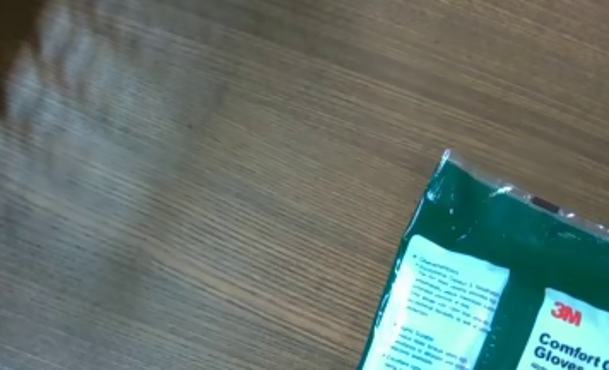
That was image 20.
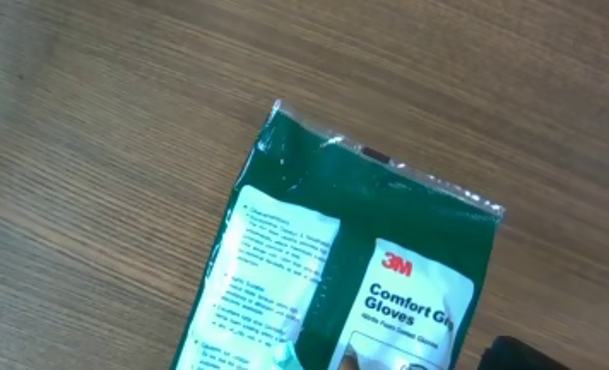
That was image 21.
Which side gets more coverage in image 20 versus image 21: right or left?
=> left
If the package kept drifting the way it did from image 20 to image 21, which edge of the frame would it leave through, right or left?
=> left
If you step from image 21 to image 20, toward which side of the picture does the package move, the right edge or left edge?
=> right edge
